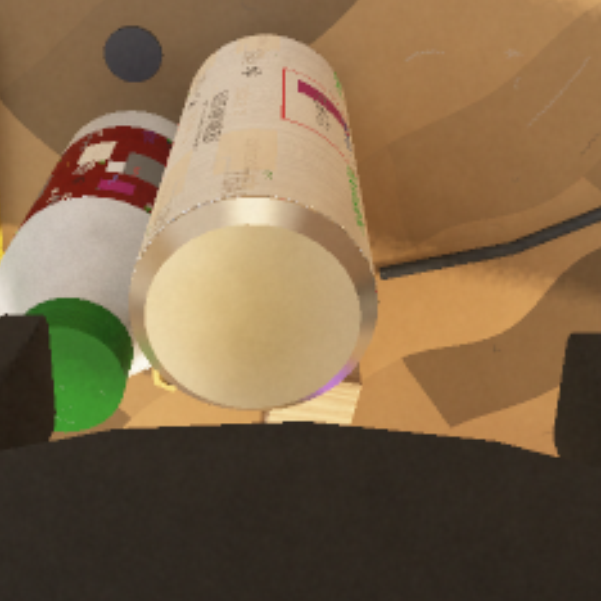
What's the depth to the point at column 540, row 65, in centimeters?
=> That's 30 cm.
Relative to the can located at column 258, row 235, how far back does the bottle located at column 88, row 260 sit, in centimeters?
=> 5 cm farther.
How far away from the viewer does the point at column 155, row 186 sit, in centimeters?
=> About 27 cm.
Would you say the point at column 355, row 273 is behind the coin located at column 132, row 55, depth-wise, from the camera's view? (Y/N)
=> N.
